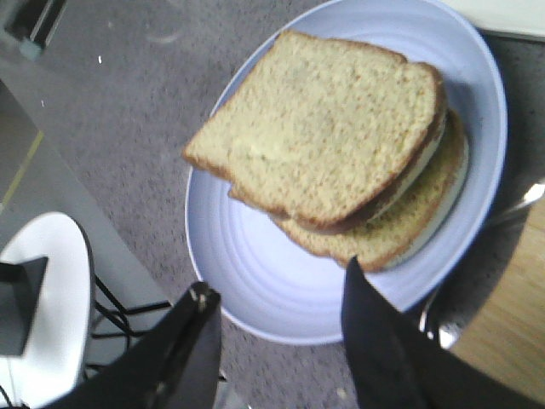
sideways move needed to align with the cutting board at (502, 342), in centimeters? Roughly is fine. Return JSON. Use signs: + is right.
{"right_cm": 9}
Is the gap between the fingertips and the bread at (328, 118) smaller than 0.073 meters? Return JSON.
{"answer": false}
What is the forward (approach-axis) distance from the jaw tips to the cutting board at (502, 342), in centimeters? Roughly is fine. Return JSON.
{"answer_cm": 4}
